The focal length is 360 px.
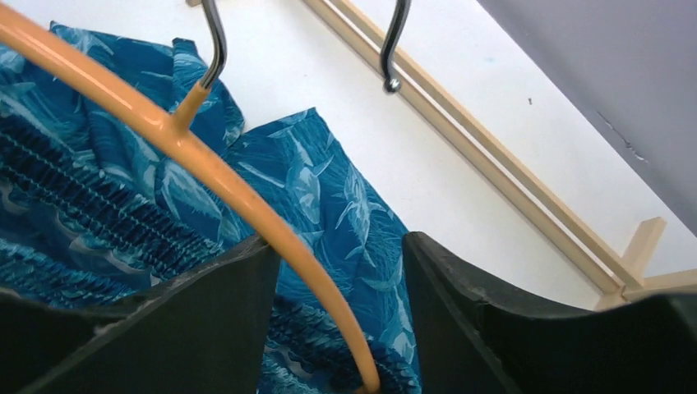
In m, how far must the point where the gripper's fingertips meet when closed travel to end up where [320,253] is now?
0.182

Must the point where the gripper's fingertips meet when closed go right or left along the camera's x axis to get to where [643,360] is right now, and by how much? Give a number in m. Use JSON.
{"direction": "right", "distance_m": 0.029}

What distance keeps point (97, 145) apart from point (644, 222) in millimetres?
632

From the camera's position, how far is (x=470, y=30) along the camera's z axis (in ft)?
1.796

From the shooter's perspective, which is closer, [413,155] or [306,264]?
[306,264]

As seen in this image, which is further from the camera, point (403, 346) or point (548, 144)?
point (548, 144)

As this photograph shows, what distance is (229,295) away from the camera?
8.0cm

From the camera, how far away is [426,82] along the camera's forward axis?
0.414 meters

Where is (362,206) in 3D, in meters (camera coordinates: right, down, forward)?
(0.017, 0.012, 0.370)

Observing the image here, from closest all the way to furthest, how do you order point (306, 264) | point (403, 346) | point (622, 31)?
point (306, 264)
point (403, 346)
point (622, 31)

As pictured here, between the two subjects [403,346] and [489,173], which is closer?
[403,346]

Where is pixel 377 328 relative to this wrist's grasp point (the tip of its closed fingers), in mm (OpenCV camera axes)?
(32, 105, 177)

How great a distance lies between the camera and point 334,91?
0.429 metres

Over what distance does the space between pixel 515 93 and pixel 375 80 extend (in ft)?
0.717

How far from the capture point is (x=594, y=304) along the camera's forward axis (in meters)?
0.401

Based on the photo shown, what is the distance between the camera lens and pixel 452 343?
70 mm

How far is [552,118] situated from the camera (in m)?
0.511

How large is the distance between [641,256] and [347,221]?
0.364 meters

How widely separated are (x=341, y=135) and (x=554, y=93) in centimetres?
35.7

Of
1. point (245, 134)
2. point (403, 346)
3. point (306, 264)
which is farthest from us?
point (245, 134)

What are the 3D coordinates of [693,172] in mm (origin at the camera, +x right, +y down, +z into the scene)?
(476, -31, 481)

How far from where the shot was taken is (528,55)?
56.2 cm

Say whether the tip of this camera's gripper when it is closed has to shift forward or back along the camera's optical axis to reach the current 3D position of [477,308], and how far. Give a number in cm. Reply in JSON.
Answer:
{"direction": "back", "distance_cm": 7.9}

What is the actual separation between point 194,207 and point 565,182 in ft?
1.487

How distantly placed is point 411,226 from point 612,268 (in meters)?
0.225

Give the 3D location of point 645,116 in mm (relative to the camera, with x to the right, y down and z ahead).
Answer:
(422, -112, 493)

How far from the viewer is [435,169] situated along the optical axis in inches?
16.55
